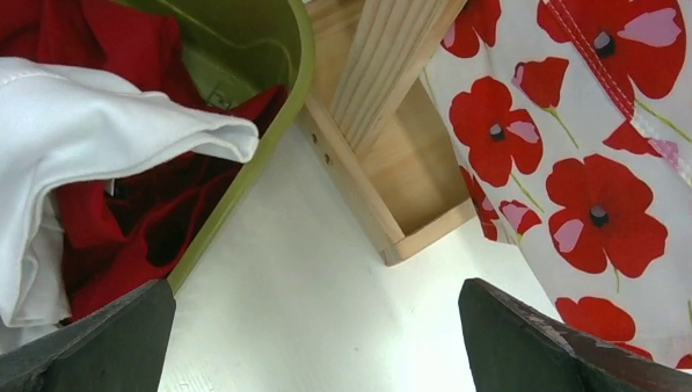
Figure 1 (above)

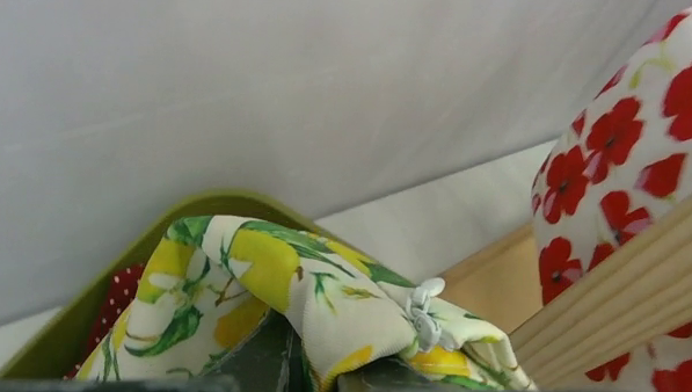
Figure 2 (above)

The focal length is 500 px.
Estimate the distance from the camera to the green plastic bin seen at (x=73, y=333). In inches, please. 14.4 in
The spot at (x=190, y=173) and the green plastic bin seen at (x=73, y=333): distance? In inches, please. 6.7 in
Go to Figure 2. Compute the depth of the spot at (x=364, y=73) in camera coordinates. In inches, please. 18.5 in
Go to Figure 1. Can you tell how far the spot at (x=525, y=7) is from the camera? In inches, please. 8.8 in
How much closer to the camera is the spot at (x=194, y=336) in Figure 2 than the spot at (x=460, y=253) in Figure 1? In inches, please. 13.3 in
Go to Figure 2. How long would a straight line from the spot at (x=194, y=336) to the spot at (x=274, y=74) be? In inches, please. 12.3 in
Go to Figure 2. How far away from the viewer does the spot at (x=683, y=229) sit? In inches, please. 9.3 in
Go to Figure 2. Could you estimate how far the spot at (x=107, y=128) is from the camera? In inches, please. 14.7 in
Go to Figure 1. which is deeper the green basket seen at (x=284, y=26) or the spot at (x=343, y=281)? the spot at (x=343, y=281)
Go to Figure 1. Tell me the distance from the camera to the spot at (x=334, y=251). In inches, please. 17.9 in
